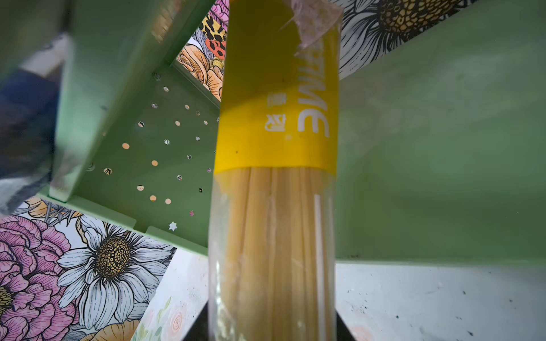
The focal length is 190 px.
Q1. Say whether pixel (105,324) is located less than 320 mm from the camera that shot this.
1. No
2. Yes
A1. 1

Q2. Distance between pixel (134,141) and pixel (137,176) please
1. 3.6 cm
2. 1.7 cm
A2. 1

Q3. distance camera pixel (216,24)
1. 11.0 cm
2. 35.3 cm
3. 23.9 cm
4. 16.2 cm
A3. 2

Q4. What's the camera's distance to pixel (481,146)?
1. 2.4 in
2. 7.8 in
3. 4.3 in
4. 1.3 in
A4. 3

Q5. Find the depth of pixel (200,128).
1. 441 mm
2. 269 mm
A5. 2

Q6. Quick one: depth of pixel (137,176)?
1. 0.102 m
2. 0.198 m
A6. 2

